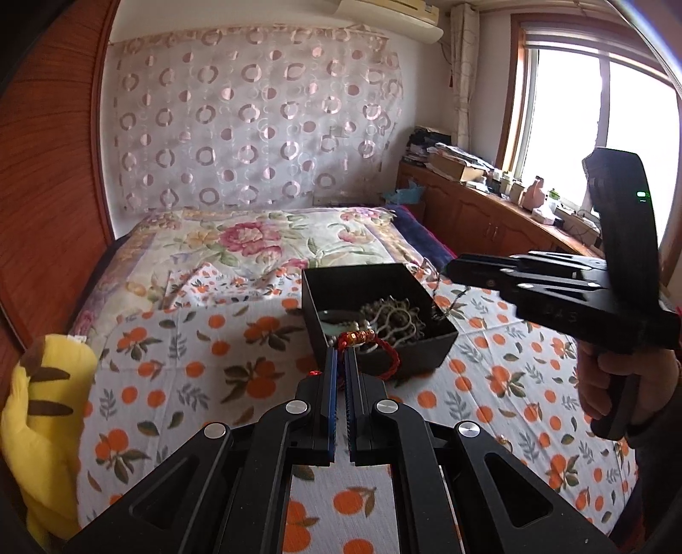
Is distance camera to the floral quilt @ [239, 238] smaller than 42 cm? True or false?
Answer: false
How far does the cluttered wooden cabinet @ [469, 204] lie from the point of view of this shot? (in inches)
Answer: about 59.0 in
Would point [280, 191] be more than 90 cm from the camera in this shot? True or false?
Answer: true
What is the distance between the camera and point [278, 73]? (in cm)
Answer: about 135.9 cm
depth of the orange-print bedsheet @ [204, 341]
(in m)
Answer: about 0.258 m
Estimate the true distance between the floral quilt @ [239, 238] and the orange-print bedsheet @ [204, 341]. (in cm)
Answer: about 86.7 cm
